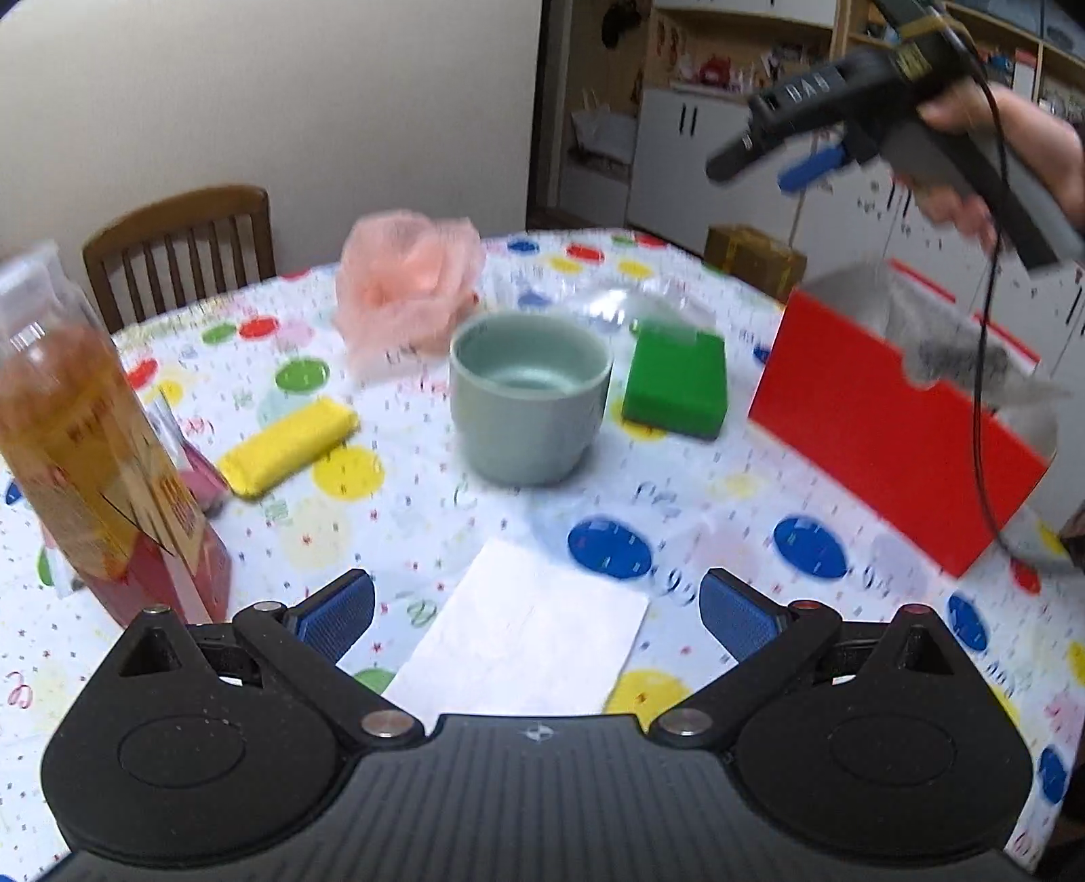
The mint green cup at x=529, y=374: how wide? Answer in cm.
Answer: I'd put it at 7.9cm.
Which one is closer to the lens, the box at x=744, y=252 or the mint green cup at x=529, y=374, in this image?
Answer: The mint green cup, it seems.
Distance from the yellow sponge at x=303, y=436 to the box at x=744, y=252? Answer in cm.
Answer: Roughly 189.4cm in a straight line.
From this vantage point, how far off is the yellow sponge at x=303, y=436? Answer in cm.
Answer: Roughly 28.6cm.
